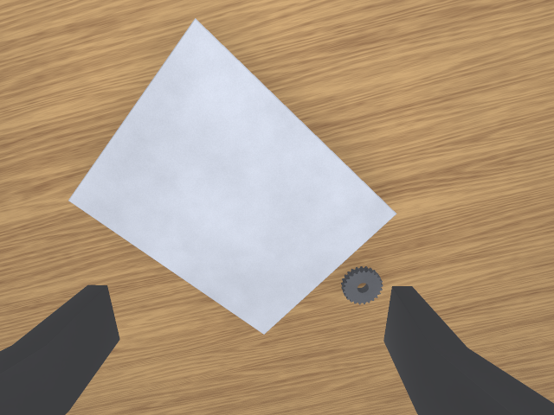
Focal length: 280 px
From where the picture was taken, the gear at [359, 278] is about 25.2 centimeters away.
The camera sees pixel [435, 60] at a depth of 20.1 centimeters.
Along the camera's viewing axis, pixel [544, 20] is 19.4 centimeters out.
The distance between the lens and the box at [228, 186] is 20.5 centimeters.
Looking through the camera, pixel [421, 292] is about 26.8 centimeters away.
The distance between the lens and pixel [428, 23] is 19.3 centimeters.
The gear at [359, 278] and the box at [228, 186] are 14.6 centimeters apart.
